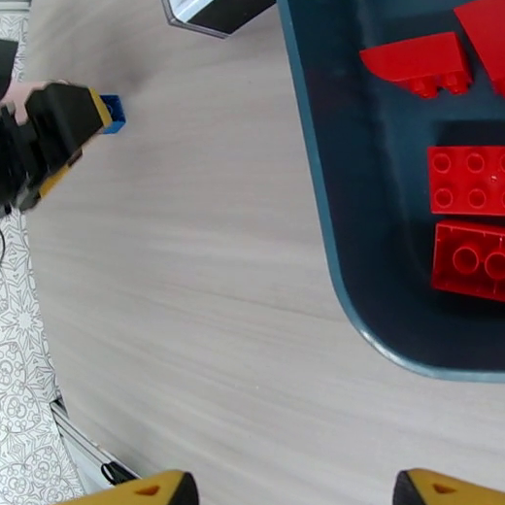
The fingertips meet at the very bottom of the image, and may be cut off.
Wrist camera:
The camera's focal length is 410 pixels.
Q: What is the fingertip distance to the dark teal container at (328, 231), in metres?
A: About 0.104 metres.
